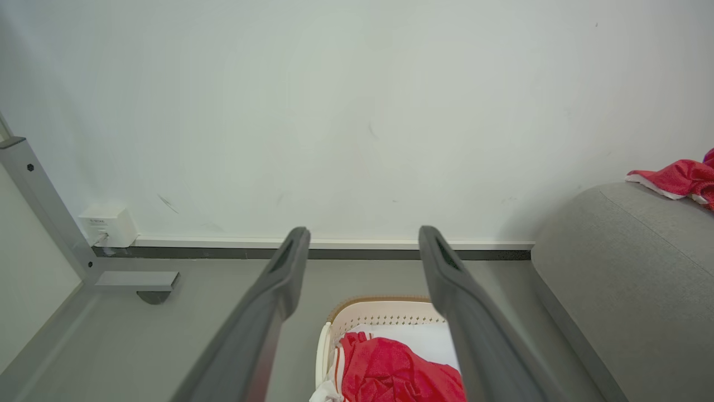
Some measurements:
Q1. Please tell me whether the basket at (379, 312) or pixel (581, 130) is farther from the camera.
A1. pixel (581, 130)

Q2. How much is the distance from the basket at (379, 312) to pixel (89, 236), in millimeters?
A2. 707

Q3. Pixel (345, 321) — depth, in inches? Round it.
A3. 19

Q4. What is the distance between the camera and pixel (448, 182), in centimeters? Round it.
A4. 67

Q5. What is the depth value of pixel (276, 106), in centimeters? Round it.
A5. 54

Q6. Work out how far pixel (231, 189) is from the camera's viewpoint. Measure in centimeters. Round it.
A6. 64

